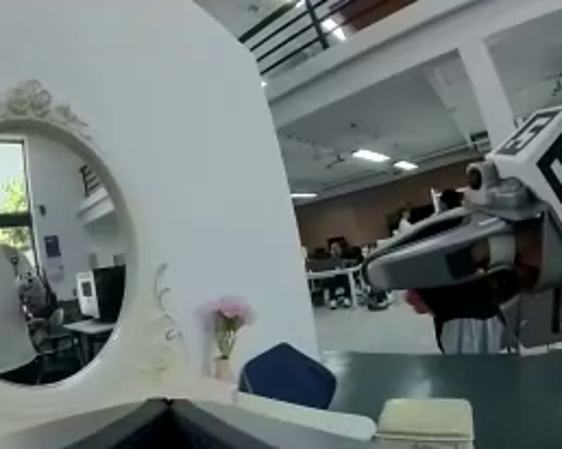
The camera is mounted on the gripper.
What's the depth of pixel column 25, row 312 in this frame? Estimated at 19.7 inches.
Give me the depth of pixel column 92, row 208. 26.5 inches or so.
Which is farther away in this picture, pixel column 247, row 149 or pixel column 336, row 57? The more distant is pixel column 336, row 57.
